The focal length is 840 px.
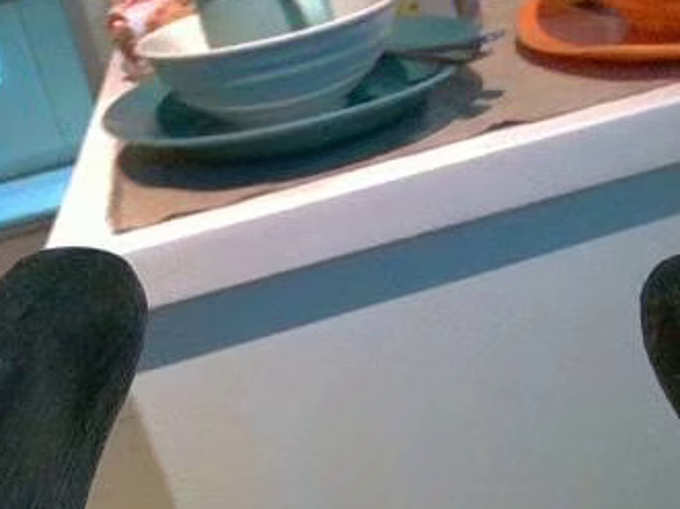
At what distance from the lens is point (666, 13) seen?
1.603ft

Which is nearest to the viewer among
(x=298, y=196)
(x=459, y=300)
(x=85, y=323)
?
(x=85, y=323)

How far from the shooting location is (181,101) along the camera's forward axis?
480mm

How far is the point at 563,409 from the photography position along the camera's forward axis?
52.1 cm

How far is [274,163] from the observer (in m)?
0.46

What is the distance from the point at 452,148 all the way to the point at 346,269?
0.276 feet

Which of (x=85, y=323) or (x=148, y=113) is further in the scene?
(x=148, y=113)

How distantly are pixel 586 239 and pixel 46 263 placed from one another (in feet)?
1.36

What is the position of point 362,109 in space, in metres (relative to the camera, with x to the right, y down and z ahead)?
(0.011, -0.073, 0.419)

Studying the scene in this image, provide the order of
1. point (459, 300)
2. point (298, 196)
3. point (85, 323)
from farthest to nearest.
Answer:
point (459, 300) → point (298, 196) → point (85, 323)

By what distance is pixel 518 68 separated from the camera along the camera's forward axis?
52.6 centimetres

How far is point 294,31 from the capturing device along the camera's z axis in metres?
0.46

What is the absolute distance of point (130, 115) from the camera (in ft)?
1.64

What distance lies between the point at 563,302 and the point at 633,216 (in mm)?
63

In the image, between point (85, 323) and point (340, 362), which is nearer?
point (85, 323)

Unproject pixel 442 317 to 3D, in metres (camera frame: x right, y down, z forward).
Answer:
(0.057, 0.035, 0.471)

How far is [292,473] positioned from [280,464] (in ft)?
0.03

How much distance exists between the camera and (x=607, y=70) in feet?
1.61

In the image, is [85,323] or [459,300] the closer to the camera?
[85,323]

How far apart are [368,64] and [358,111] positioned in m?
0.06

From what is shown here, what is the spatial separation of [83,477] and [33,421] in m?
0.02

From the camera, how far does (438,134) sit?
1.475 ft

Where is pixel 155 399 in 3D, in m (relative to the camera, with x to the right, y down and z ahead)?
(-0.099, 0.078, 0.452)
